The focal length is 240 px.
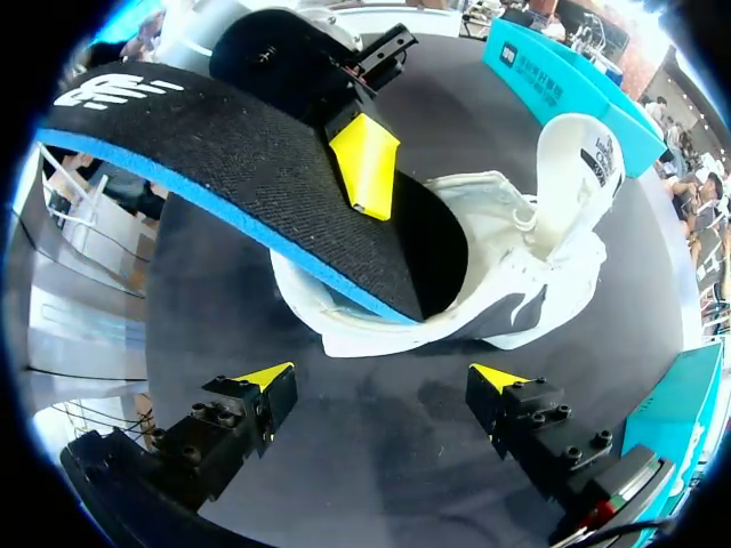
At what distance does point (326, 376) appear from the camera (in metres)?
0.194

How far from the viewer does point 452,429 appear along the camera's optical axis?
17.8 centimetres

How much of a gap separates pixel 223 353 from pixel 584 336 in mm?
391

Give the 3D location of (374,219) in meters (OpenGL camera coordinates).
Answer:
(-0.003, 0.024, -0.091)

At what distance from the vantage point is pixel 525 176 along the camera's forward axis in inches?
9.84

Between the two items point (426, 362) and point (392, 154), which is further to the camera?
point (426, 362)

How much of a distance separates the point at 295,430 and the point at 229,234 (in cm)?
22.0

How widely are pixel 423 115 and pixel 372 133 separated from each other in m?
0.271

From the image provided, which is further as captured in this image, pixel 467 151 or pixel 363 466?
pixel 467 151

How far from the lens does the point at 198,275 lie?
0.219 m

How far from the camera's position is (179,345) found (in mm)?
198

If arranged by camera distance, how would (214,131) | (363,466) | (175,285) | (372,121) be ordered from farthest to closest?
(175,285) → (363,466) → (372,121) → (214,131)

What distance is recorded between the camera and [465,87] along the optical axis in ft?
1.013

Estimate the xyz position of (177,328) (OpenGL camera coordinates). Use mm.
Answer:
(-240, -56, -203)

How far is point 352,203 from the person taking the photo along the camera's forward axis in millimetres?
81

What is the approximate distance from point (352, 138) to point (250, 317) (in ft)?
0.636

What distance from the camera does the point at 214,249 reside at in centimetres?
22.8
